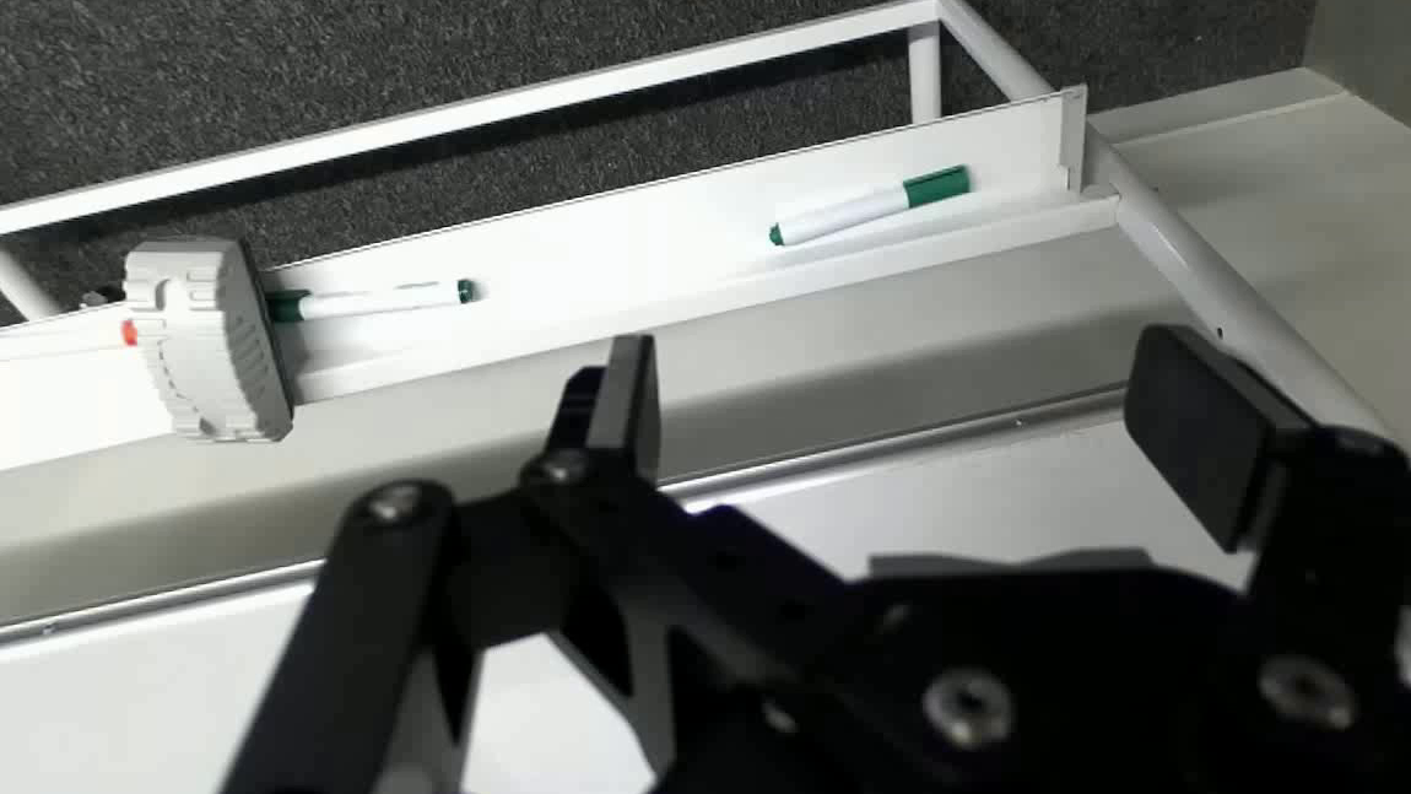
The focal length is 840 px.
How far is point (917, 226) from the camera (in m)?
0.579
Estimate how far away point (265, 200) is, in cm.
122.2
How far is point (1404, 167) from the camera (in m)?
1.068
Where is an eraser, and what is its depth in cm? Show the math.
Location: (210, 339)
Edges: (178, 239), (229, 441)
Apparent size = sqrt((229 - 178)**2 + (441 - 239)**2) = 208 px
Physical size ~ 14.8 cm
Distance = focal length * physical size / apparent size = 840 * 14.8 / 208 = 59.8 cm
